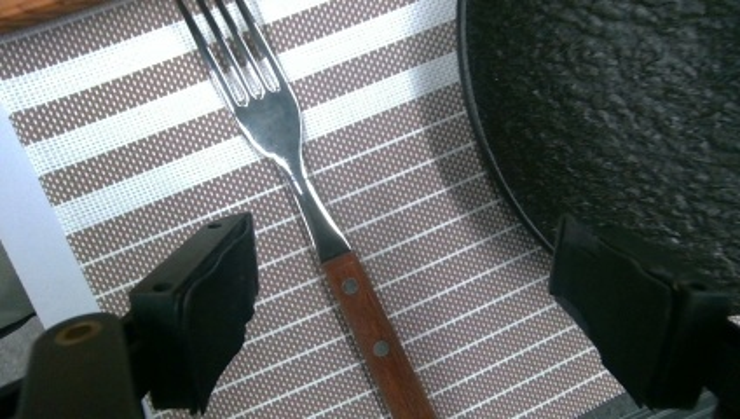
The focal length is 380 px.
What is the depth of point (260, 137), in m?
0.141
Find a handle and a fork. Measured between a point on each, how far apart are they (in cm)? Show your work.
Handle: pixel (390, 365), depth: about 14.6 cm
Fork: pixel (253, 86), depth: about 14.0 cm
Gap across the image: about 11.7 cm
Depth gap = 14.6 - 14.0 = 0.6 cm
Distance = sqrt(gap across the image^2 + depth gap^2) = sqrt(11.7^2 + 0.6^2) = 11.7 cm
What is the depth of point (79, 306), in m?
0.140
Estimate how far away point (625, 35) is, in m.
0.146
